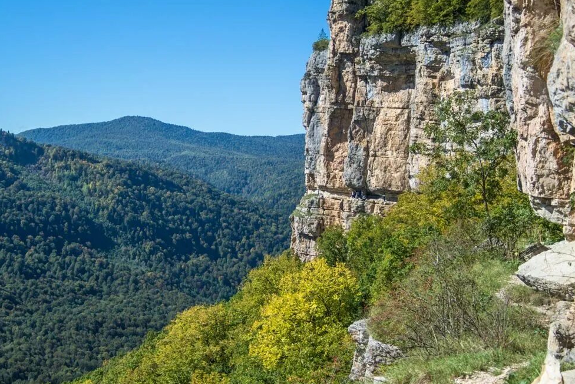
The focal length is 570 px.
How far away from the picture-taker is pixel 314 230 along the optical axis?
36.5 m

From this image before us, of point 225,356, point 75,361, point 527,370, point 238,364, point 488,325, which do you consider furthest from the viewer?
point 75,361

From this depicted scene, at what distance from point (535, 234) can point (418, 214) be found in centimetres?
772

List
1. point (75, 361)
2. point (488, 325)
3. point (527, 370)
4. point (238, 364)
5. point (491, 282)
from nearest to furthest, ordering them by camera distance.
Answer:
point (527, 370) < point (488, 325) < point (491, 282) < point (238, 364) < point (75, 361)

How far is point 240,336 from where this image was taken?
2867cm

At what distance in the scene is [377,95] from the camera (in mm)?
32344

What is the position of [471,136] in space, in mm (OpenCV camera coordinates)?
(6936, -2099, 21895)

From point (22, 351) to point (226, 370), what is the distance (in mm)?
61118

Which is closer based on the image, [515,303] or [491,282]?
[515,303]

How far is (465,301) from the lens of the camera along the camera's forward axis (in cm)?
1116

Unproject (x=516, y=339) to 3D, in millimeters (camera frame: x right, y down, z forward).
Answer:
(3663, 2364, 9359)

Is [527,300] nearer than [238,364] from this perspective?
Yes

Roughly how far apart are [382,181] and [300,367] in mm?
16672

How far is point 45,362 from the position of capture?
75.2 metres

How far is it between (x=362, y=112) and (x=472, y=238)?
618 inches

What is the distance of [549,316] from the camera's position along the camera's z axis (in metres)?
9.99

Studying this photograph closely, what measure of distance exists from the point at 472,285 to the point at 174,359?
20.1m

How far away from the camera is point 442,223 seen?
23.0 metres

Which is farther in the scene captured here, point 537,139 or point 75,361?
point 75,361

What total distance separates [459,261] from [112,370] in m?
34.8

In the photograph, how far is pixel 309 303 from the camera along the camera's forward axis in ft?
66.4

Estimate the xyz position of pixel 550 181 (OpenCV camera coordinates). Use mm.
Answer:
(4942, -200, 10956)

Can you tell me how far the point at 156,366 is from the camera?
31.8 m
